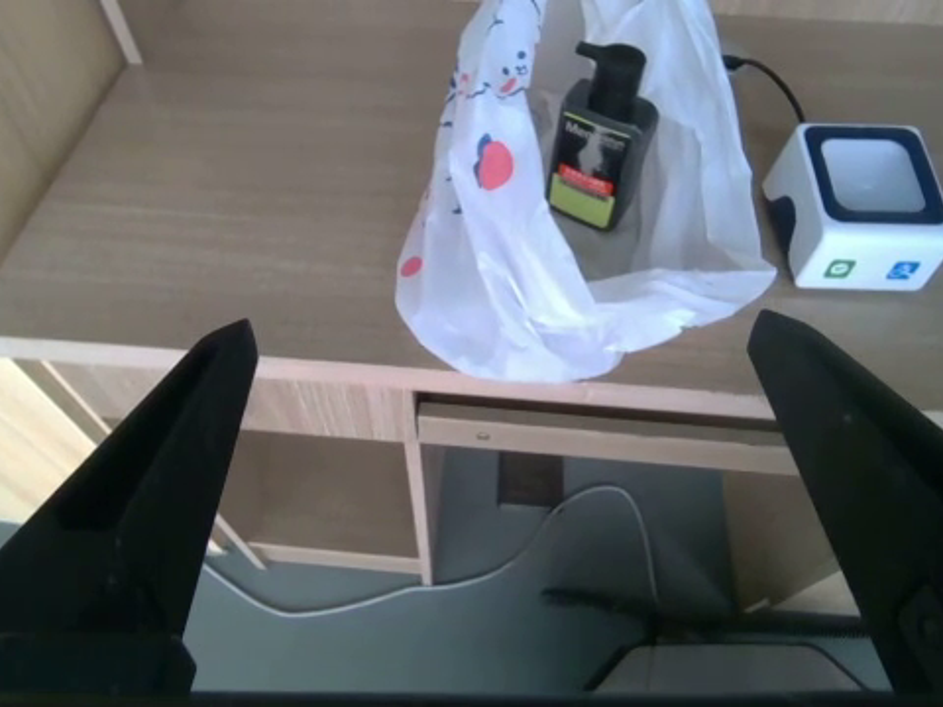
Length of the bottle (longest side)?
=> I make the bottle about 5.1 inches.
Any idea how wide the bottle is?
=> Maybe 2.4 inches.
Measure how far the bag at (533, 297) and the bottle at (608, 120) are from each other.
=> Just about 6.4 inches.
